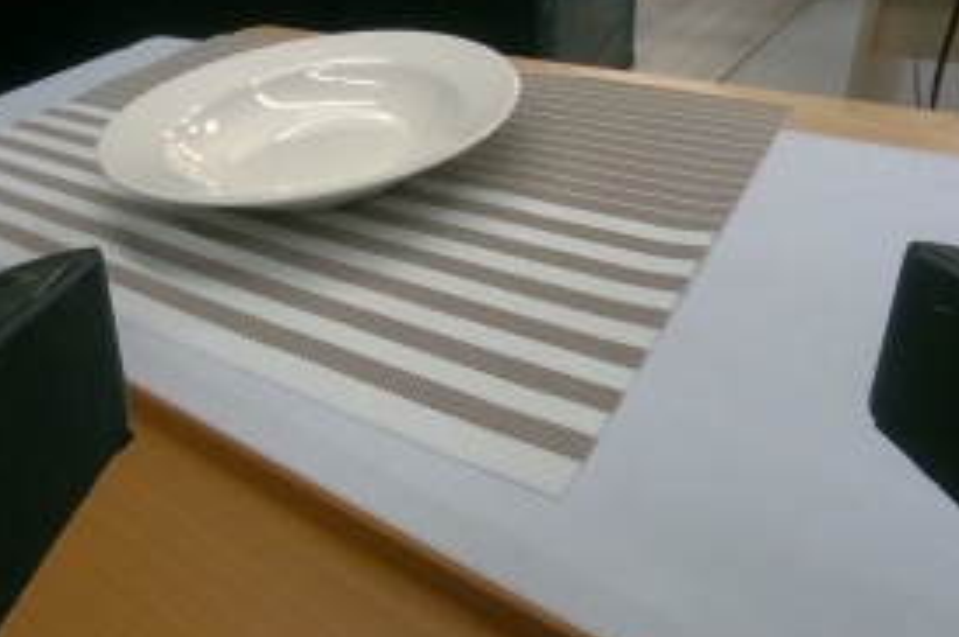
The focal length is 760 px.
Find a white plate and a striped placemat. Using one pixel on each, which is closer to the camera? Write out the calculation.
White plate: at (313, 120), depth ≈ 43.9 cm
Striped placemat: at (456, 302), depth ≈ 29.5 cm
Comparison: 29.5 < 43.9
Answer: striped placemat
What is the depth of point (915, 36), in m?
1.321
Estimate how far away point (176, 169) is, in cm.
37.2
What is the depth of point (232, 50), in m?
0.591
